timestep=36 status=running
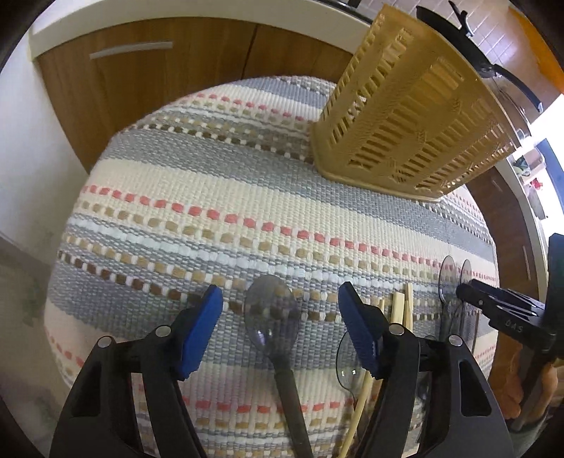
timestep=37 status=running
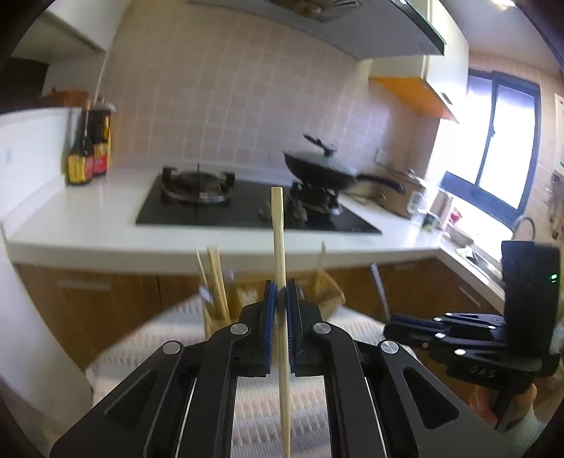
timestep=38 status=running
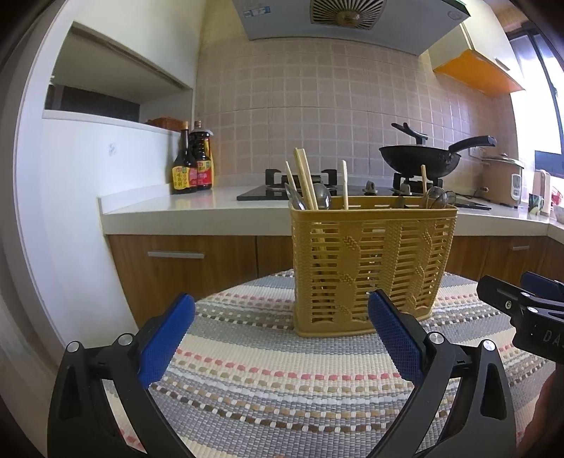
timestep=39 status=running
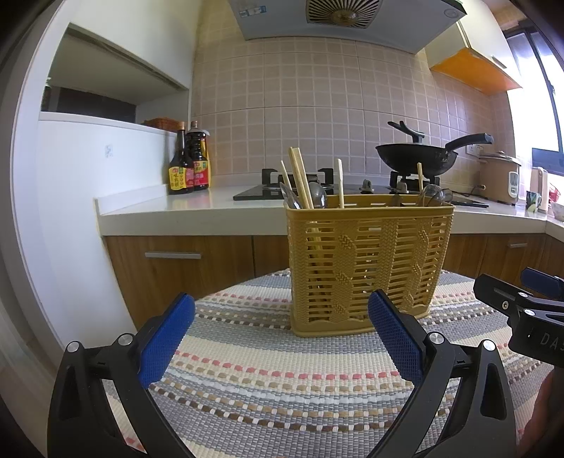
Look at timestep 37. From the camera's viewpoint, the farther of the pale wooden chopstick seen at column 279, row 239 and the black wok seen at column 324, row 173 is the black wok.
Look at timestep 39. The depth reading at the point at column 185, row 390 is 150 mm.
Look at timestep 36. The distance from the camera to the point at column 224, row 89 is 184 mm.
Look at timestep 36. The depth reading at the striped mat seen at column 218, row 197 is 145 mm.
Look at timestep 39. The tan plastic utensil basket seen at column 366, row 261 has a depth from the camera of 191 mm.
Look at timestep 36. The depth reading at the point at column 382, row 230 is 178 mm.
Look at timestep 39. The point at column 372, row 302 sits 105 mm from the camera.
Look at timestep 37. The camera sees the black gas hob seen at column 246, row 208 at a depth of 574 mm.
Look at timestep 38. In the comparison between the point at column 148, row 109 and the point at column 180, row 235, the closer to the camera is the point at column 180, row 235.
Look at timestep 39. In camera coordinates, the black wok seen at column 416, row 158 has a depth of 534 mm.
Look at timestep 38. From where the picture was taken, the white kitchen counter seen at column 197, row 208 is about 385 mm away.
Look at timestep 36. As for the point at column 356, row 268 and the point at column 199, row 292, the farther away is the point at column 356, row 268.
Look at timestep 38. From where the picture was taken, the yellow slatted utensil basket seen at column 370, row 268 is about 193 mm away.
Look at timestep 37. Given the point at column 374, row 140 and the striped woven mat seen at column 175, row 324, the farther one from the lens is the point at column 374, row 140.
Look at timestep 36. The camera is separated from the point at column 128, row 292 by 106 mm.
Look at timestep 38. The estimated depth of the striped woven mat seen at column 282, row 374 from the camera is 177 mm.
